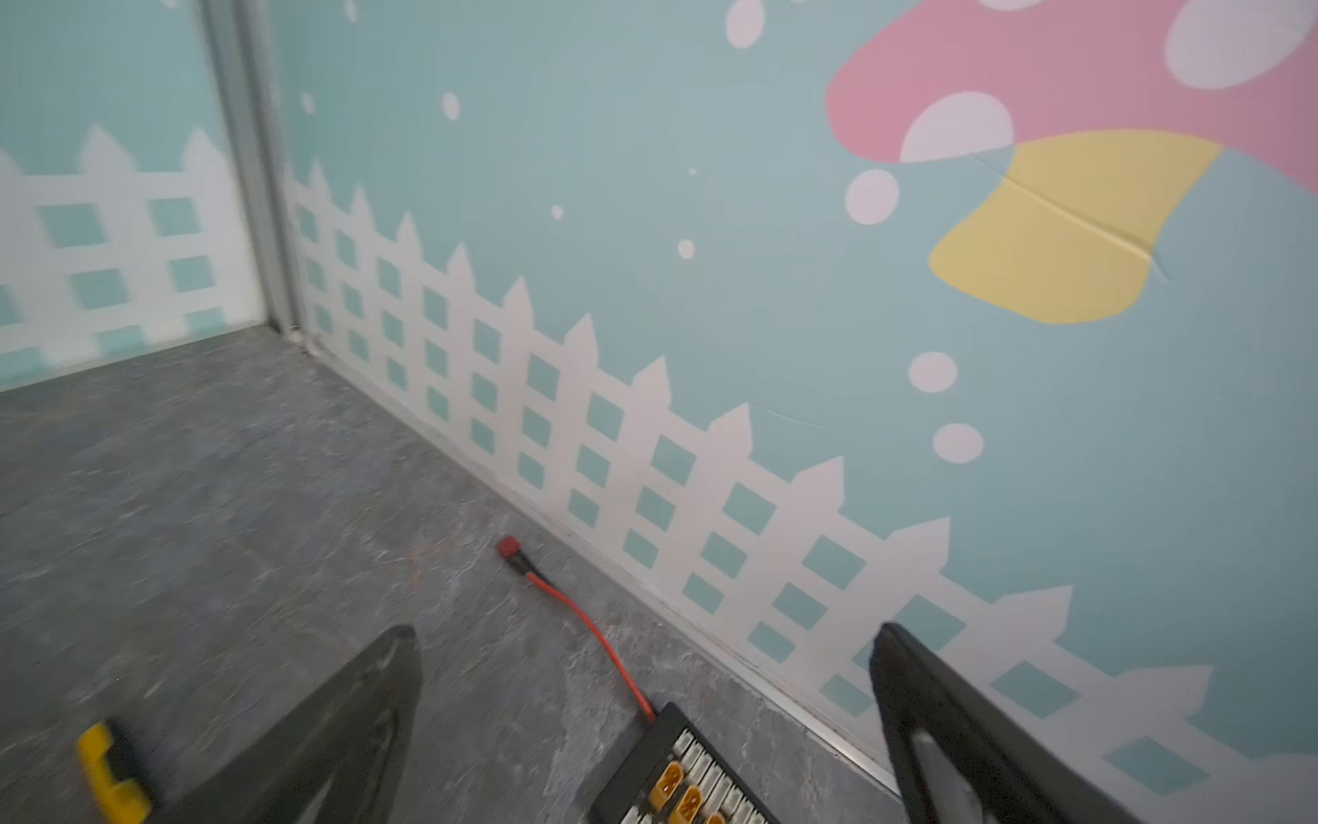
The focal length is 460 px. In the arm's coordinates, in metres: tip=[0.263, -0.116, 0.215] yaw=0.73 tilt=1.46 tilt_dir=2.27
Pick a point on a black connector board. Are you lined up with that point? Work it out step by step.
Black connector board: pixel (685, 778)
Spot straight below the gripper: below the image
Offset right in the image ≈ 0.061 m
Offset up in the image ≈ 0.052 m
Image right, in the arm's axes = (cos(yaw), sin(yaw)) = (cos(0.73), sin(0.73)) = (0.745, 0.667)
Image up, in the arm's axes = (-sin(yaw), cos(yaw)) = (-0.667, 0.745)
Move = offset right · image right + offset up · image up = 0.061 · (0.745, 0.667) + 0.052 · (-0.667, 0.745) = (0.011, 0.079) m
Goal = tip + move = (0.263, -0.116) + (0.011, 0.079) = (0.274, -0.037) m
Length of the move = √(0.011² + 0.079²) = 0.080 m
Lined up (within 0.02 m)? 0.080 ≥ 0.02, so no
